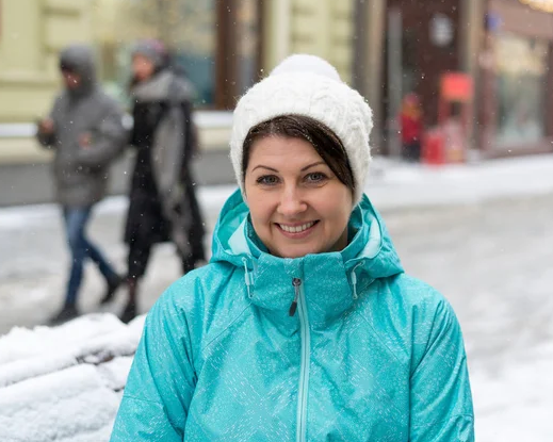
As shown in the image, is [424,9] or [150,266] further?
[150,266]

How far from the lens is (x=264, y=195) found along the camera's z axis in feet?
5.94

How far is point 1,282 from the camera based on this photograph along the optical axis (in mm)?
7694

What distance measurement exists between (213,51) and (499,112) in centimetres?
1210

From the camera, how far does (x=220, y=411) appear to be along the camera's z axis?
1774 mm

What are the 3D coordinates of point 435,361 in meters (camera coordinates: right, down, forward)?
(0.30, 0.27, 1.76)

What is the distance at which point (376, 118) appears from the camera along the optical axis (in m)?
2.55

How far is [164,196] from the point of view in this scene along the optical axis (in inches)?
190

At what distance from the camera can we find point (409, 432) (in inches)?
69.7

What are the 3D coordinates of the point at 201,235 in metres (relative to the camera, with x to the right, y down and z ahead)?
(-0.39, 0.08, 4.83)

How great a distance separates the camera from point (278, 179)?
181 centimetres

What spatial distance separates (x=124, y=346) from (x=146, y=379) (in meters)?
0.68

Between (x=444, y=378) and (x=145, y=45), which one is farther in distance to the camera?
(x=145, y=45)

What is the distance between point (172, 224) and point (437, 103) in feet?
62.1

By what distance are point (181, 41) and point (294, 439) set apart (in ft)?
42.7

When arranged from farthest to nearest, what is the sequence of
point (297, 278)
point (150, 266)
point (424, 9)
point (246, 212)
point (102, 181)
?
point (102, 181)
point (150, 266)
point (424, 9)
point (246, 212)
point (297, 278)

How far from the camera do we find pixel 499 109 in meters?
23.3

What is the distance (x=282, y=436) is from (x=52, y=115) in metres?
5.28

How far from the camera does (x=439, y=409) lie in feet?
5.72

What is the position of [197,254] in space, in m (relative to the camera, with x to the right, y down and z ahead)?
(-0.36, 0.15, 4.27)

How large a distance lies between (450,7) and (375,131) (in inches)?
61.8

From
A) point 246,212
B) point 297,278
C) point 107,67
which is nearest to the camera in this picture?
point 297,278

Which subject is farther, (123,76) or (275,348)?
(123,76)
